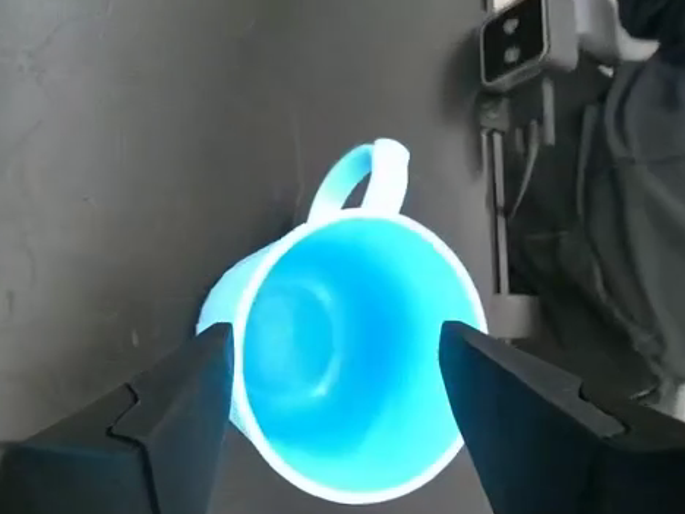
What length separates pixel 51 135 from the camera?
0.192 metres

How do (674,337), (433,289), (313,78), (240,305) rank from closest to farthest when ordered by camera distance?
(240,305) < (433,289) < (313,78) < (674,337)

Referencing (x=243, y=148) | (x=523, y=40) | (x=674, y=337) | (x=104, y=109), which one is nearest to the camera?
(x=104, y=109)

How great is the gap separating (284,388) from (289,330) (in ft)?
0.090

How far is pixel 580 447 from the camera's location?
65 mm

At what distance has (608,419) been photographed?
6.6cm

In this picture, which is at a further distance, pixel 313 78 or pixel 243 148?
pixel 313 78

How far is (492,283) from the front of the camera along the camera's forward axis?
0.291 meters

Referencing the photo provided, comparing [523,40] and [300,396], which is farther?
[523,40]

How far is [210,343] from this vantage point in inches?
3.51

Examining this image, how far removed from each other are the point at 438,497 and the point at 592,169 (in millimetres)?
576

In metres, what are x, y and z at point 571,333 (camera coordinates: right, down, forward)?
(0.308, 0.103, 0.670)

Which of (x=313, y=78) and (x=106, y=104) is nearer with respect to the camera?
(x=106, y=104)

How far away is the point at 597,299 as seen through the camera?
26.18 inches

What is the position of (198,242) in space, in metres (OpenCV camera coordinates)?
(-0.067, -0.007, 0.215)

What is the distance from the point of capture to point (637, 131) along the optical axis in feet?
2.144

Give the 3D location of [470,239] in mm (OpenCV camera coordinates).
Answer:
(75, -10, 290)

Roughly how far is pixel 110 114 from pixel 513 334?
0.251m

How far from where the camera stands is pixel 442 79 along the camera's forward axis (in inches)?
11.70

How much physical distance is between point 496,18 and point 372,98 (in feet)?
0.329

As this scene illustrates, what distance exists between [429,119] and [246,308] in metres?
0.204

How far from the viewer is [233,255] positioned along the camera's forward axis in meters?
0.222

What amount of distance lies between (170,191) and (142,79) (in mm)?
54
